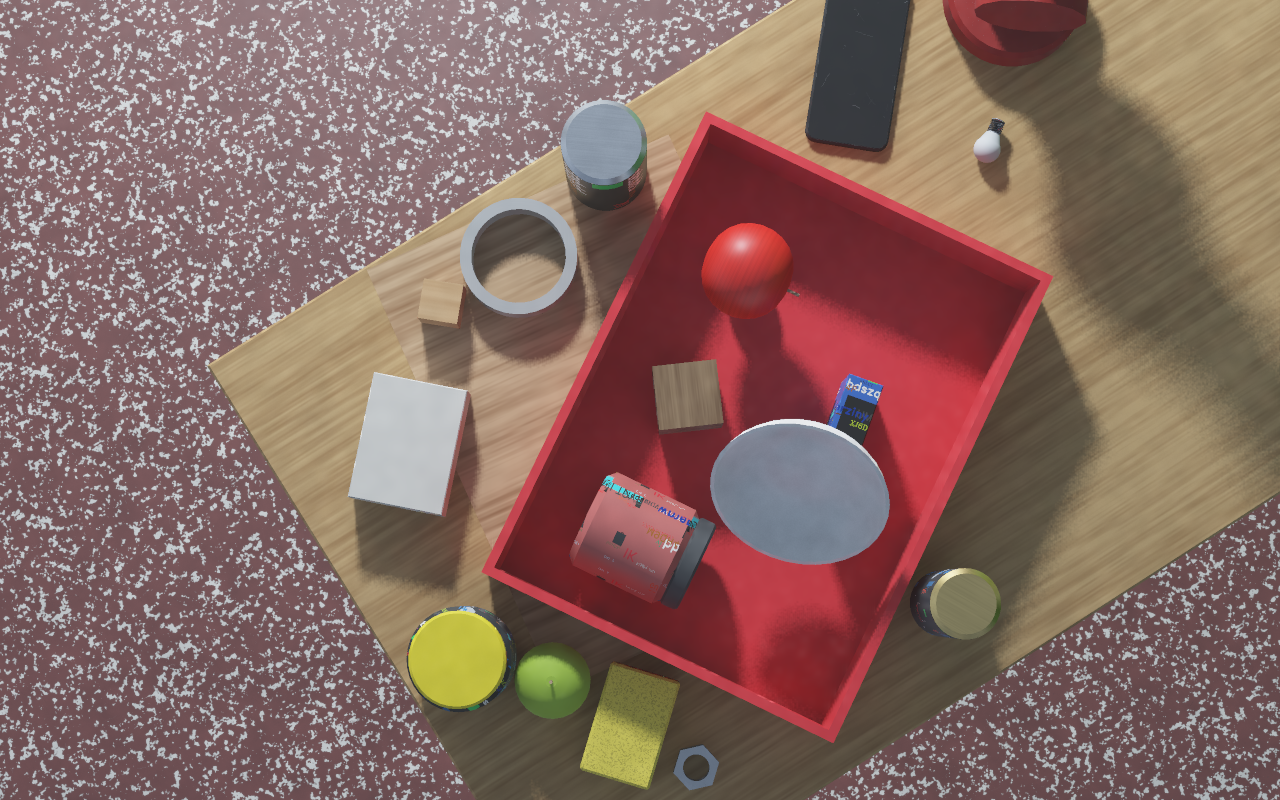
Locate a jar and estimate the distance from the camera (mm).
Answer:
[461,658], 1694 mm

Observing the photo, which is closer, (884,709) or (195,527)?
(884,709)

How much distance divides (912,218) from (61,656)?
1392 mm

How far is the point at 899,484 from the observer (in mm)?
1802

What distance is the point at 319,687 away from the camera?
2.697m

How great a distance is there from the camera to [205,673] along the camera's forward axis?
2.698 m

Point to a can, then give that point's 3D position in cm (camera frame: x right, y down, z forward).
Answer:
[604,154], at (-2.7, -18.7, 170.5)

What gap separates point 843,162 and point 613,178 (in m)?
0.225

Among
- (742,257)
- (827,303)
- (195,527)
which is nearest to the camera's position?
(742,257)

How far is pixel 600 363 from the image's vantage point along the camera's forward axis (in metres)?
1.810

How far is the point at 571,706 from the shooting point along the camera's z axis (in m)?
1.746

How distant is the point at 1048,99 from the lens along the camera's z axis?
6.011ft

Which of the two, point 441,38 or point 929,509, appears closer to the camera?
point 929,509

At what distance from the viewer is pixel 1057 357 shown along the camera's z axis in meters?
1.814

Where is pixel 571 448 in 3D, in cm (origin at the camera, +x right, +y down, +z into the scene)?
(-5.5, 3.9, 180.4)

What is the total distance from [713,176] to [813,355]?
16.7 centimetres

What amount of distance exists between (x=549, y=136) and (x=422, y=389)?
1.032 meters

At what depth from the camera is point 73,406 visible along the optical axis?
2727mm

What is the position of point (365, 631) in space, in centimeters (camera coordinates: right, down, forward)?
(-33.1, 27.9, 270.3)
